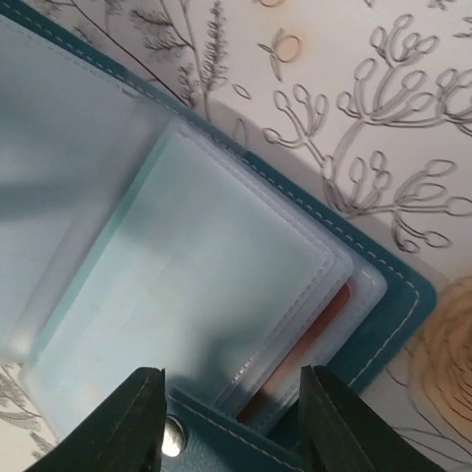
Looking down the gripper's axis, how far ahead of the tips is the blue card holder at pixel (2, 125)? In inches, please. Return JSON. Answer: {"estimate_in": 1}
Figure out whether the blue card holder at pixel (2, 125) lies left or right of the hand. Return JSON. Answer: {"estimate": "left"}
